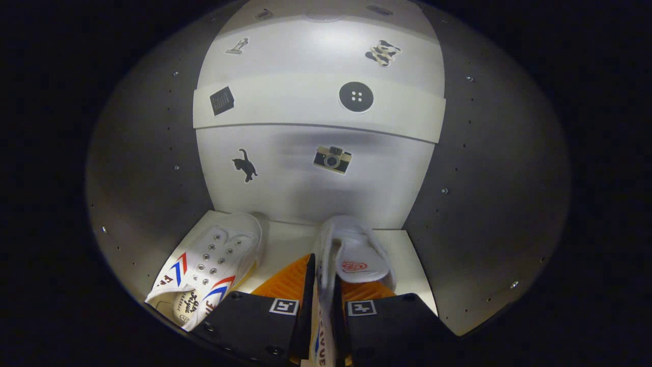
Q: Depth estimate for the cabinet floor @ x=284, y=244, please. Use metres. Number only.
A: 0.208
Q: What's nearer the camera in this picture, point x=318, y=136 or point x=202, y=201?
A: point x=318, y=136
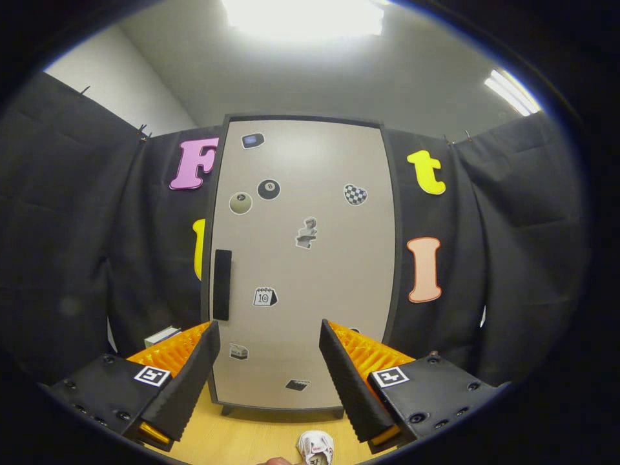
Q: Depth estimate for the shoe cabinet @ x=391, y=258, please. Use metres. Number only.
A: 0.380
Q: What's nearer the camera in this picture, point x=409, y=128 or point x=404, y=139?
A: point x=404, y=139
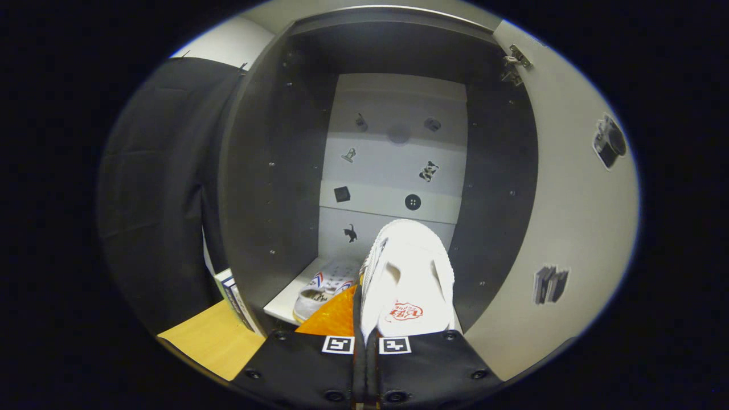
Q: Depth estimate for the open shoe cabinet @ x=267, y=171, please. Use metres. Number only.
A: 0.245
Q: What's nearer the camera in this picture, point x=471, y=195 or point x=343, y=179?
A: point x=471, y=195
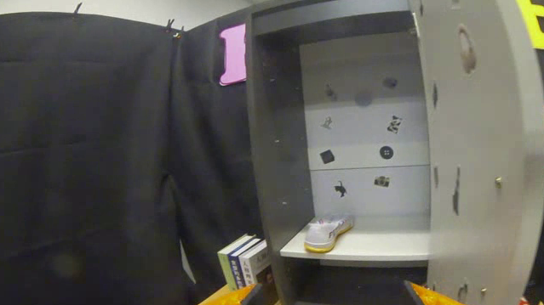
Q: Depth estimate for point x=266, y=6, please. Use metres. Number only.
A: 0.545
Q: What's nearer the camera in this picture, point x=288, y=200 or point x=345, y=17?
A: point x=345, y=17
